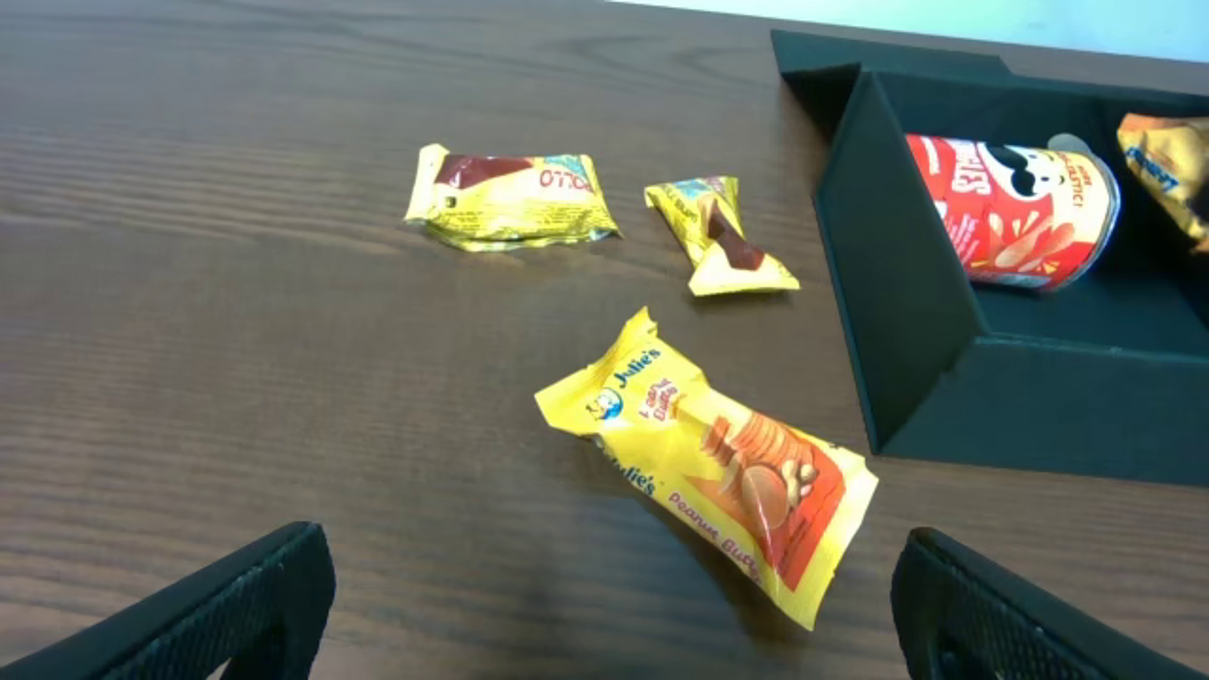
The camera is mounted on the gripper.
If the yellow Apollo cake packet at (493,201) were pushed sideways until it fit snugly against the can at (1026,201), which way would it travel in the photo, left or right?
right
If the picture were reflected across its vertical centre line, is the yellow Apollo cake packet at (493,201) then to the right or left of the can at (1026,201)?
right
